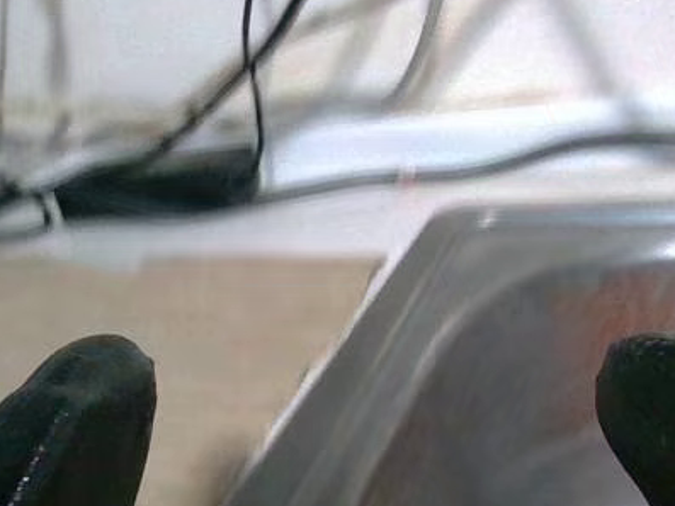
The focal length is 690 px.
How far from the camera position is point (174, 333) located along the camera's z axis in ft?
0.94

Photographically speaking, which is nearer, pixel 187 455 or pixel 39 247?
pixel 187 455

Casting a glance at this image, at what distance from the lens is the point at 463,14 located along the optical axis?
39.4 centimetres

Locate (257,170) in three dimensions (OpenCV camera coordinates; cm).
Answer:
(-5.1, -5.2, 43.7)

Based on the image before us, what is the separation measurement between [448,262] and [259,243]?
0.11m

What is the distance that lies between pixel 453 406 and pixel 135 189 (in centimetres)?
27.2

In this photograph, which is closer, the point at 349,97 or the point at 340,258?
the point at 340,258

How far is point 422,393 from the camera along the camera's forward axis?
235mm

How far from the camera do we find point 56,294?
0.35 meters

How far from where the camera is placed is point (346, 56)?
427 mm

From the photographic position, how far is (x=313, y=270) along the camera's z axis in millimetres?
325

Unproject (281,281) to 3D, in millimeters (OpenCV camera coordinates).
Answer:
(-26, 13, 321)

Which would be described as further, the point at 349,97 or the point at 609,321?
the point at 349,97

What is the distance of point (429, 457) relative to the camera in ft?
0.77

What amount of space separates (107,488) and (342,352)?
0.579ft

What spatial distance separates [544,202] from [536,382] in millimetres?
106

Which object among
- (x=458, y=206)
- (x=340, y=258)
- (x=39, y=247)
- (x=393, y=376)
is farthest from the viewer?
(x=39, y=247)

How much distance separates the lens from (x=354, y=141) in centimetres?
43.9

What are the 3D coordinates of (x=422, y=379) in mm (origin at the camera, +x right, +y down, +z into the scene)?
(30, 45, 238)

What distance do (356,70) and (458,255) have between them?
16.9 centimetres

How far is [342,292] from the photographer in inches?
11.75

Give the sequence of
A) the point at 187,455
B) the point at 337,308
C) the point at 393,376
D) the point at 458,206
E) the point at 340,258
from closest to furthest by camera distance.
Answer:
1. the point at 187,455
2. the point at 393,376
3. the point at 337,308
4. the point at 340,258
5. the point at 458,206

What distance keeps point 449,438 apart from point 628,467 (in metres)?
0.16
